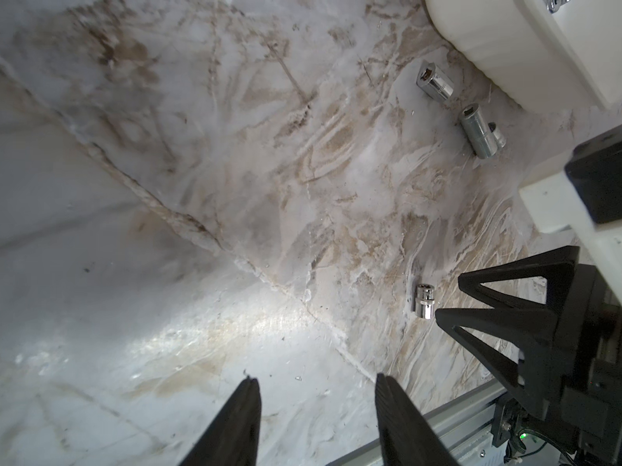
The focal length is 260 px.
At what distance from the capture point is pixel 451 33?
0.19m

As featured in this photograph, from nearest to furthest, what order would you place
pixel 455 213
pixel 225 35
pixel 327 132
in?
pixel 225 35 < pixel 327 132 < pixel 455 213

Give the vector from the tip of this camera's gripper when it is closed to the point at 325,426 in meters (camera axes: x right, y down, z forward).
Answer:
(0.008, 0.084, 0.100)

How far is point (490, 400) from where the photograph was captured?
328 millimetres

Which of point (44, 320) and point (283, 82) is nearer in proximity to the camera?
point (44, 320)

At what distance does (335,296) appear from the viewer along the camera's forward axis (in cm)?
18.3

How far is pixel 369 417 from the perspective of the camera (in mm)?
219

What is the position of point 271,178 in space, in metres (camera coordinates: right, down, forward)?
(-0.022, -0.028, 0.150)

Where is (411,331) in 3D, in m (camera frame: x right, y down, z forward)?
(0.092, 0.083, 0.231)

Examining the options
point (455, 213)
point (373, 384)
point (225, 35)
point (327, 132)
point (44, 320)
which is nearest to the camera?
point (44, 320)

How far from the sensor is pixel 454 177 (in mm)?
233

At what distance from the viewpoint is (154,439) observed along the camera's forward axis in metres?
0.14

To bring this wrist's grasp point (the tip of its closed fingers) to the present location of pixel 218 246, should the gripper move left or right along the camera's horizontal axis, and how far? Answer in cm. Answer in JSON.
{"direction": "left", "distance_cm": 5.2}

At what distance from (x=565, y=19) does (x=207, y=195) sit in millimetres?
401

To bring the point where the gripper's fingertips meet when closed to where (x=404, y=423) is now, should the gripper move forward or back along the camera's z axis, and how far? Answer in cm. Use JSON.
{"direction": "back", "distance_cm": 2.7}

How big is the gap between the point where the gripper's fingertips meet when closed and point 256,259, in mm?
78

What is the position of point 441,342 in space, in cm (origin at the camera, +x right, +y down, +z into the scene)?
(13.3, 10.5, 25.9)

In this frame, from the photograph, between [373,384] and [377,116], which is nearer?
[377,116]

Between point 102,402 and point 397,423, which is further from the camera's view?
point 102,402

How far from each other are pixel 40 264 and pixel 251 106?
0.364 feet

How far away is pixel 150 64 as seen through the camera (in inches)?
4.63

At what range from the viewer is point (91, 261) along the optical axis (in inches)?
4.54

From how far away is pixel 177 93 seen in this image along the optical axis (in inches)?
4.86

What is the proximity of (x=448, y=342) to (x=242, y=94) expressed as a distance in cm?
28.0

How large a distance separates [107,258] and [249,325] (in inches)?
3.00

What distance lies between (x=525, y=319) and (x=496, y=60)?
0.591 ft

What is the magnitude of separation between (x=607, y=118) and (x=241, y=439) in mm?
643
